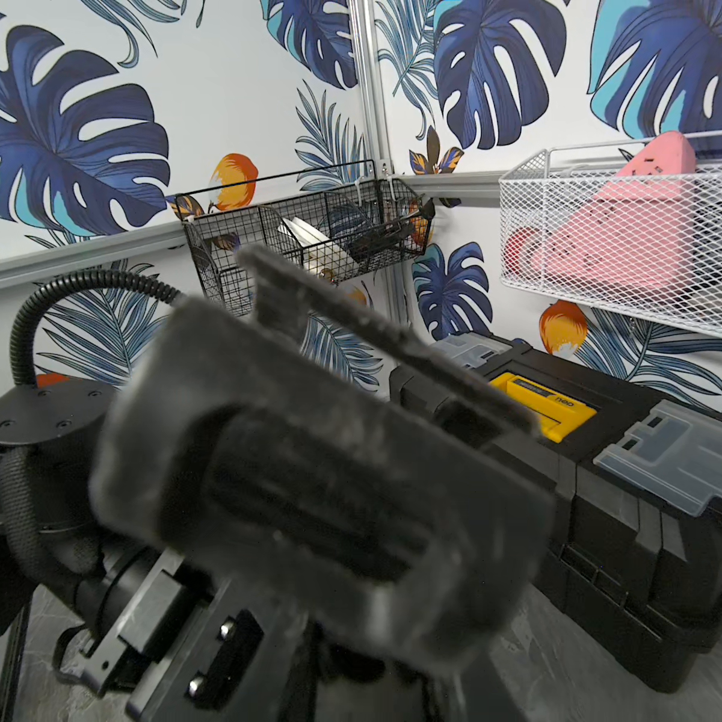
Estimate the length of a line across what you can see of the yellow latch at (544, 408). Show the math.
True span ≈ 11.6 cm
Edge pixels: (493, 379), (577, 427)
Span in pixels = √((577 - 493)² + (427 - 379)²) = 97 px
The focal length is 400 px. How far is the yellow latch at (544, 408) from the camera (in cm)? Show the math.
Distance from the camera = focal length · true span / span in pixels = 400 · 11.6 / 97 = 47.8 cm
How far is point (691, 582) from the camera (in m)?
0.300
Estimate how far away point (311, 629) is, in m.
0.067
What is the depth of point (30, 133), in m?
0.511
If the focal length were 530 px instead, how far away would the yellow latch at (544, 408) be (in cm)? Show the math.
Distance from the camera = focal length · true span / span in pixels = 530 · 11.6 / 97 = 63.4 cm
